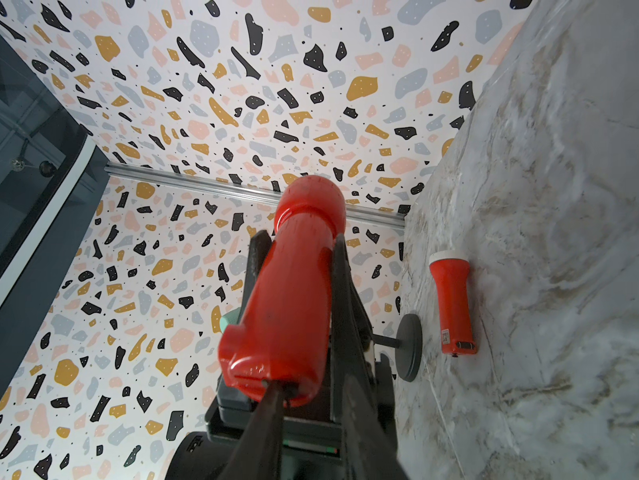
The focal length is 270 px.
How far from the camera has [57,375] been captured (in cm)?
67.1

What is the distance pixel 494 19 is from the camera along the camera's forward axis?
36.3 cm

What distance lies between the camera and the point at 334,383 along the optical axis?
0.387 feet

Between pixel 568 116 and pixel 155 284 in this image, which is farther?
pixel 155 284

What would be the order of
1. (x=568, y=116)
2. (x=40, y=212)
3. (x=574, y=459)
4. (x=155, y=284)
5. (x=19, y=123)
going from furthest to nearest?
(x=19, y=123) → (x=40, y=212) → (x=155, y=284) → (x=568, y=116) → (x=574, y=459)

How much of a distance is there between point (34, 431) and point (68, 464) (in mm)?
122

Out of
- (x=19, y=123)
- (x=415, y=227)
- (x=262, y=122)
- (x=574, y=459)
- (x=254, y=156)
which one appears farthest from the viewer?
(x=19, y=123)

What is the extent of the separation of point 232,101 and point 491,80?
469 mm

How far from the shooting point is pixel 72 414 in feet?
2.089

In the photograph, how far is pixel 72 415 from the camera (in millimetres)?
636

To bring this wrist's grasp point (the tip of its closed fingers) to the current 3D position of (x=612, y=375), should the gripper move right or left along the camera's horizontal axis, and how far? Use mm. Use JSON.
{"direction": "right", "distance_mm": 180}

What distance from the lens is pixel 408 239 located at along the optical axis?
672 mm

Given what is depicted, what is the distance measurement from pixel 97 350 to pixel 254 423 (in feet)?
2.851

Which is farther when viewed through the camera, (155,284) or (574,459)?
(155,284)

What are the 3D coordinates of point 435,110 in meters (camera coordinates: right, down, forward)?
(0.209, -0.220, 0.492)

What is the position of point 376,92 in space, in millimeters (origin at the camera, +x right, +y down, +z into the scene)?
(103, -248, 485)

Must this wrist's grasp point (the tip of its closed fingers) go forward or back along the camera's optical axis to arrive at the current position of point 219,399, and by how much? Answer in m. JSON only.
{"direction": "forward", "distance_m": 0.036}

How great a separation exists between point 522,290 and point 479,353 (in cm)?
9.0

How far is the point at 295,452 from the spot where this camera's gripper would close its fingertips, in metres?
0.064

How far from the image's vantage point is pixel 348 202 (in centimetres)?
79.3

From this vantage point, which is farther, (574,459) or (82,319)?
(82,319)

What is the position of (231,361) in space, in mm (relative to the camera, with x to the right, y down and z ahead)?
(-31, 39, 92)

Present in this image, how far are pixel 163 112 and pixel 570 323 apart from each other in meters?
0.778

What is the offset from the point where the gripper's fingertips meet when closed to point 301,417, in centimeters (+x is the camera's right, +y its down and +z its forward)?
(-0.7, 2.9, 3.3)

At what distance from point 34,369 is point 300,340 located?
3.192ft

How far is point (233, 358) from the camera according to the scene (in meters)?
0.092

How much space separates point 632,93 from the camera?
185mm
